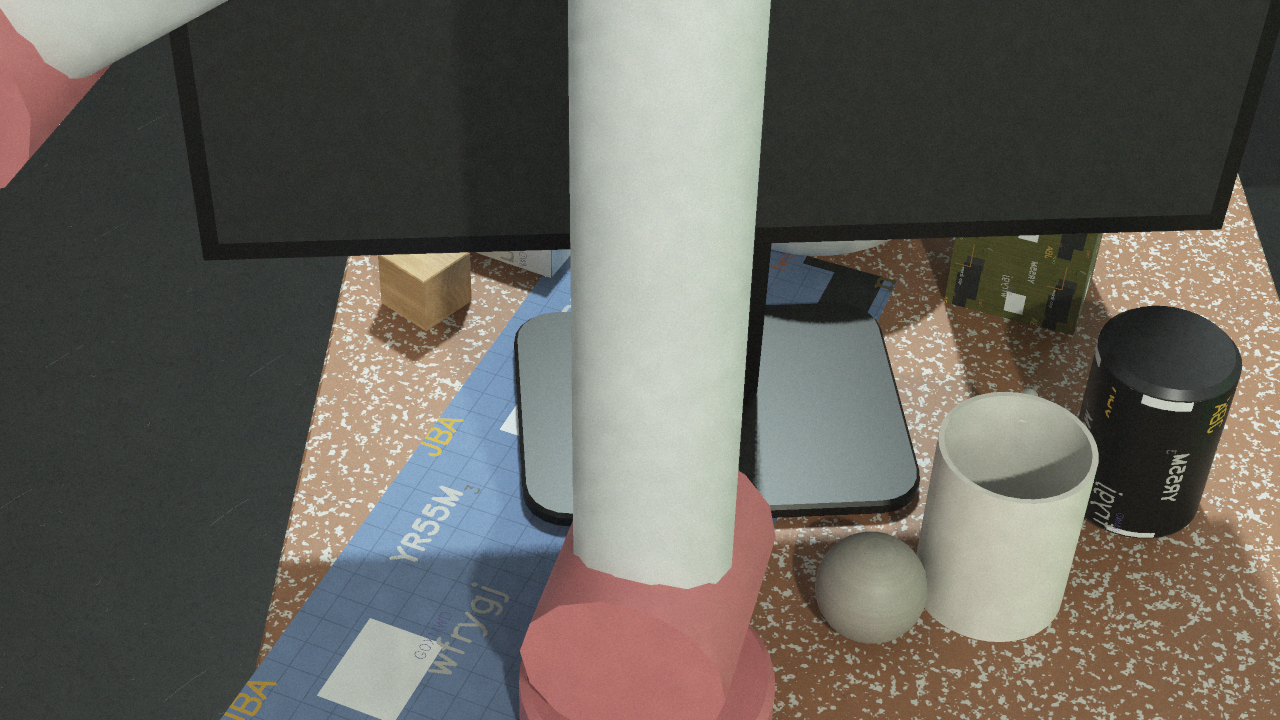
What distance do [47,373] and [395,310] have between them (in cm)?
138.5

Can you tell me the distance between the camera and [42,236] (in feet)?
8.655

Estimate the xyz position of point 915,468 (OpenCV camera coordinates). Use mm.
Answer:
(153, 60, 1086)

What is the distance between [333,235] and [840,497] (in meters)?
0.306

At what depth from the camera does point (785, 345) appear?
3.804ft

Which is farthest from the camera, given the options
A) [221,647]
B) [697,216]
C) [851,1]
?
[221,647]

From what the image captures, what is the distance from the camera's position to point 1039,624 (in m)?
1.009

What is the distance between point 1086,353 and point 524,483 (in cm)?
35.6

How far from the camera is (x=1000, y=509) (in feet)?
3.104

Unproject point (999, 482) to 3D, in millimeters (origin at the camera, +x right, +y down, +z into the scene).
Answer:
(190, 65, 1038)

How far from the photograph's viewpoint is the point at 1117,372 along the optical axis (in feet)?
3.297

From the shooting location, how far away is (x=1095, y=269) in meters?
1.238

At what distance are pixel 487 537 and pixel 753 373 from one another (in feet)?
0.599

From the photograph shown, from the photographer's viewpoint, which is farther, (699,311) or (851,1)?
(851,1)

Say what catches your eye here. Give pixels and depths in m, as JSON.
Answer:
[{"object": "can", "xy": [1156, 417], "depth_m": 1.002}, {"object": "mug", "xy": [997, 538], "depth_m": 0.959}]

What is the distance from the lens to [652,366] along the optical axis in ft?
2.500

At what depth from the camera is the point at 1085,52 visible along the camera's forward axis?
0.976 meters

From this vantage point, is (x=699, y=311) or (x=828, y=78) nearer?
(x=699, y=311)
